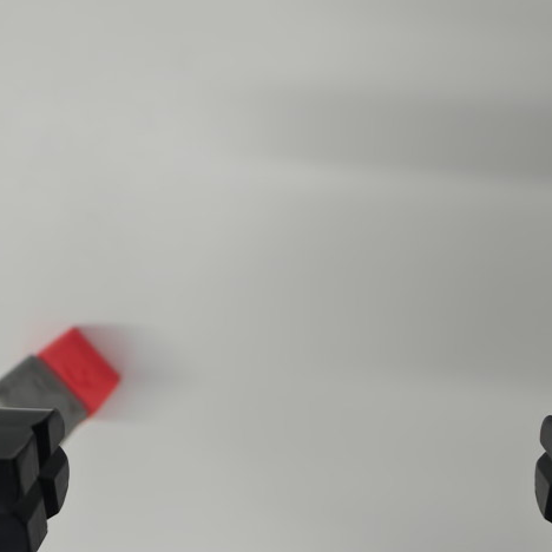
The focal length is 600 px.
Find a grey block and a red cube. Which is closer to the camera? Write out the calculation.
Grey block: at (31, 393), depth: about 36.5 cm
Red cube: at (80, 369), depth: about 41.6 cm
Depths: 36.5 < 41.6
Closer: grey block
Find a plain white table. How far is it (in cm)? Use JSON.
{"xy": [375, 281], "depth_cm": 42.8}
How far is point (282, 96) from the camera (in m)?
0.399
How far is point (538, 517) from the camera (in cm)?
47.3
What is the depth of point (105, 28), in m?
0.391
